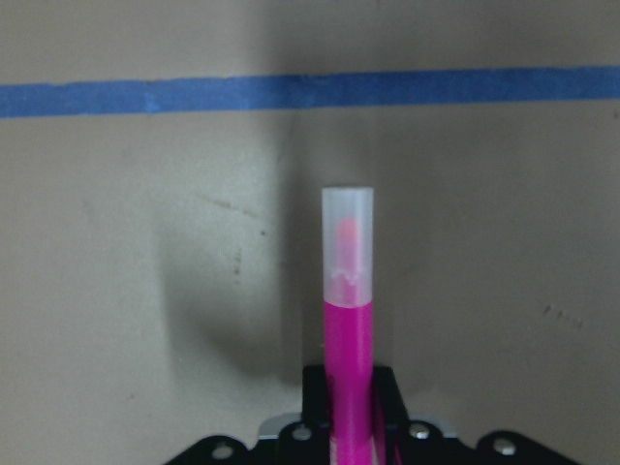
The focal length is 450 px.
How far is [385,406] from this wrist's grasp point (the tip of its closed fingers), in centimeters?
3.4

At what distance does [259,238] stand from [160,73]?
0.059 metres

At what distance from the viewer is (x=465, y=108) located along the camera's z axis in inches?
5.49

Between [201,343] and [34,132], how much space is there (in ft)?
0.279

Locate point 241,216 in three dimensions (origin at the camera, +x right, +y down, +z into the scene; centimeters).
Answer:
(-2.3, -0.6, 14.4)

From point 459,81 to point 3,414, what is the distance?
0.618 feet

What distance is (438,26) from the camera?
13.5cm

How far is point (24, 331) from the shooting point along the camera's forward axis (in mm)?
150

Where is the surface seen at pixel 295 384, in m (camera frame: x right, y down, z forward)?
(-0.006, 0.051, 0.154)

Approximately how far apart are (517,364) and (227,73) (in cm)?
13.6

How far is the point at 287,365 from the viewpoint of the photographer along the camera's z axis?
0.153 m

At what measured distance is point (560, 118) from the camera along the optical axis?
0.461ft

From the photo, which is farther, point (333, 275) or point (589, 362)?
point (589, 362)

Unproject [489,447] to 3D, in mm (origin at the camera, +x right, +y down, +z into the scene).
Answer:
(41, 49, 104)

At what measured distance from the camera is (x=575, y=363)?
0.155 metres

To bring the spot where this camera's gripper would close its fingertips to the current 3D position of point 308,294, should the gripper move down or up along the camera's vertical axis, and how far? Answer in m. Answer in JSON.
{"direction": "up", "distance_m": 0.037}

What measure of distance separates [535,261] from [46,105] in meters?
0.163

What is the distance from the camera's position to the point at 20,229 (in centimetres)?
14.4

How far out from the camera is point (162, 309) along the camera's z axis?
0.489 ft

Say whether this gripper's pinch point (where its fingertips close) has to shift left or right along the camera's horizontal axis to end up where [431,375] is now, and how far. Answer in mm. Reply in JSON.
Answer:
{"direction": "right", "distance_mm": 28}

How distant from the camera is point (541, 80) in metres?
0.139

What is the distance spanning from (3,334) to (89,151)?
0.227 ft

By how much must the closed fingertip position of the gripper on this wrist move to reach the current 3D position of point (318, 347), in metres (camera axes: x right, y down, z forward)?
(-0.011, -0.019, -0.008)
